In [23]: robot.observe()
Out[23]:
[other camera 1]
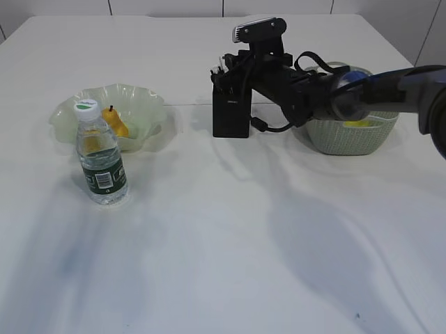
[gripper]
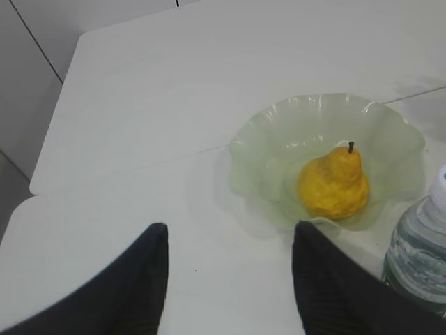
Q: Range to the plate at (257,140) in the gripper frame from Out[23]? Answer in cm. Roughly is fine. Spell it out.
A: forty-six centimetres
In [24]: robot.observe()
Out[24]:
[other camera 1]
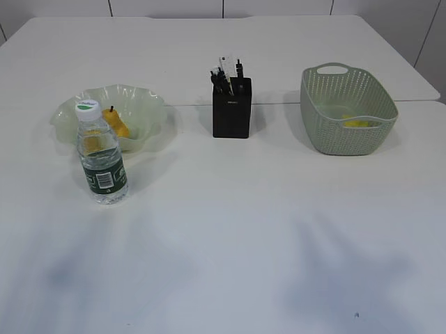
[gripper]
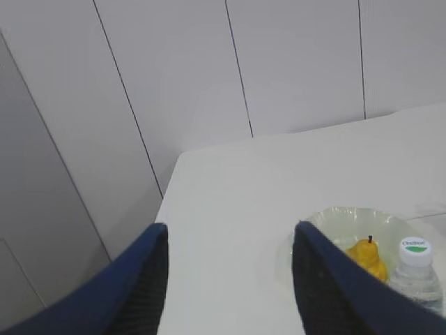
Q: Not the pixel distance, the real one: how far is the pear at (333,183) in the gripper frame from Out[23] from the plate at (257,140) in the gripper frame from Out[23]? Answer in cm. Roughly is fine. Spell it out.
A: fourteen centimetres
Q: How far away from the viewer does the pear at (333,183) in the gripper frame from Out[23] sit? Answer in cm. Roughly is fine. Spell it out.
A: thirty-five centimetres
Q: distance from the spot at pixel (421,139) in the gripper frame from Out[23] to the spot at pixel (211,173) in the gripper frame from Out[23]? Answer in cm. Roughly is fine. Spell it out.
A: twenty-six centimetres
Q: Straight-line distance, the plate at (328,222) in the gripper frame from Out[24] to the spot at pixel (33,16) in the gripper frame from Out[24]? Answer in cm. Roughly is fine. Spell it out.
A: one hundred two centimetres
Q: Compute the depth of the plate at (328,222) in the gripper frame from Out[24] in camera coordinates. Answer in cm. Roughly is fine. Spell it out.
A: sixty-six centimetres
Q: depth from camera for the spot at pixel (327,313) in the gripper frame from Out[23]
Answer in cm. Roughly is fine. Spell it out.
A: nine centimetres
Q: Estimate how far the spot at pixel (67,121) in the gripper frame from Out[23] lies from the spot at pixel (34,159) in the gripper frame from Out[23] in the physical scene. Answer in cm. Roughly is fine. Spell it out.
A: sixty-six centimetres
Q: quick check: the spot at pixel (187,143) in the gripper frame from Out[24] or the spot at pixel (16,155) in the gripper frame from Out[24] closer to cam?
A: the spot at pixel (16,155) in the gripper frame from Out[24]
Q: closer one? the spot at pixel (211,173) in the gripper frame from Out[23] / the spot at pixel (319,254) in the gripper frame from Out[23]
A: the spot at pixel (319,254) in the gripper frame from Out[23]
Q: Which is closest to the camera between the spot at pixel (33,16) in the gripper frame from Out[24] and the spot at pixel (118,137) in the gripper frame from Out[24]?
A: the spot at pixel (33,16) in the gripper frame from Out[24]
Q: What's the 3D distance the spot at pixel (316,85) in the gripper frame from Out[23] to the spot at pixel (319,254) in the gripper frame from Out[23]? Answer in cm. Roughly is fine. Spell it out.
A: fifty-one centimetres
